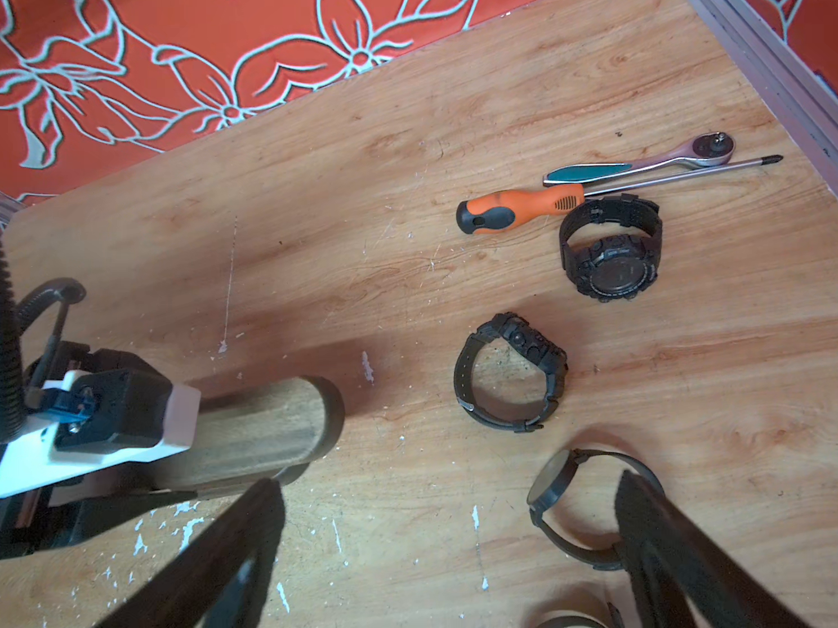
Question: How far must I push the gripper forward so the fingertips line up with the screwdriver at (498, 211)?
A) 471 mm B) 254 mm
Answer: B

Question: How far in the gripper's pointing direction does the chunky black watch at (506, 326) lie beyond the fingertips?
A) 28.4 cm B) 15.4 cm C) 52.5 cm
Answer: B

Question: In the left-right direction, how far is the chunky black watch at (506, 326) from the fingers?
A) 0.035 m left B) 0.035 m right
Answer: B

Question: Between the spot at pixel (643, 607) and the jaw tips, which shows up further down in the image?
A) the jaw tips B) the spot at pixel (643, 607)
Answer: B

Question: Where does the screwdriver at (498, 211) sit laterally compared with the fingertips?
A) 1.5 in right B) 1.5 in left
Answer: A

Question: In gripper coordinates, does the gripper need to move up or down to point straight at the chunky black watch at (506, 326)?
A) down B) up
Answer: A

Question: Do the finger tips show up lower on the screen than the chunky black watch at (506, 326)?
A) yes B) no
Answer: A

